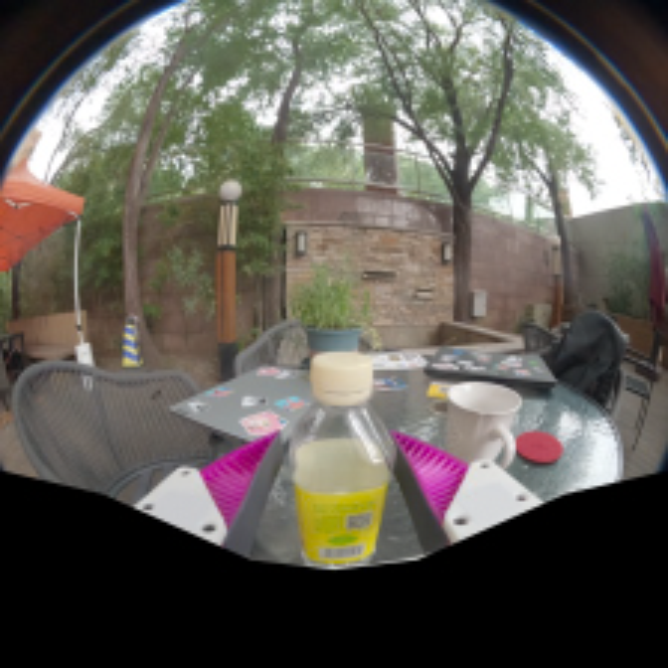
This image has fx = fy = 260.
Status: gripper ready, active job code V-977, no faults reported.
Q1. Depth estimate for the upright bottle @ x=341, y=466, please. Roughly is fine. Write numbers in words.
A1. Twelve centimetres

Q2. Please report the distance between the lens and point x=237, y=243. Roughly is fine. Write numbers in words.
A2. Two hundred sixty-eight centimetres

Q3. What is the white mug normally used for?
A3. Drinking hot drinks

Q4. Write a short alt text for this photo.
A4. A gripper holds a clear bottle with a yellow label near a glass patio table with a mug and laptops on it.

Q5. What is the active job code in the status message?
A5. V-977

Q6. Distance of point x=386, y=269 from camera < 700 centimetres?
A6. Yep

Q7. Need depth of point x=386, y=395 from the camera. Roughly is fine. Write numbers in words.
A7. Fifty-three centimetres

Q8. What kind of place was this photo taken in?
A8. An outdoor patio with trees

